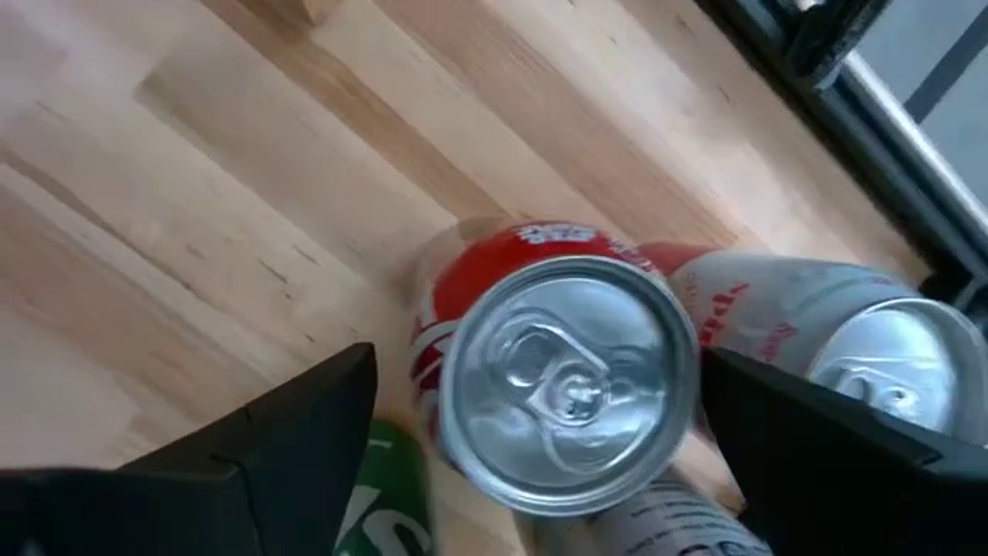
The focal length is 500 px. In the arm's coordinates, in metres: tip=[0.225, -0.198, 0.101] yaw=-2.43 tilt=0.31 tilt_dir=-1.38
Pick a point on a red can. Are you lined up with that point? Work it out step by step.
Red can: pixel (564, 379)
Where the gripper would land: (552, 361)
Offset right in the image ≈ 0.002 m
Offset up in the image ≈ -0.003 m
Image right, in the arm's axes = (cos(yaw), sin(yaw)) = (cos(-2.43), sin(-2.43)) = (-0.757, -0.653)
Image up, in the arm's axes = (-sin(yaw), cos(yaw)) = (0.653, -0.757)
Move = offset right × image right + offset up × image up = 0.002 × (-0.757, -0.653) + (-0.003) × (0.653, -0.757) = (-0.003, 0.001) m
Goal = tip + move = (0.225, -0.198) + (-0.003, 0.001) = (0.222, -0.197) m
Distance to move = √((-0.003)² + 0.001²) = 0.003 m
Lined up (within 0.02 m)? 0.003 < 0.02, so yes
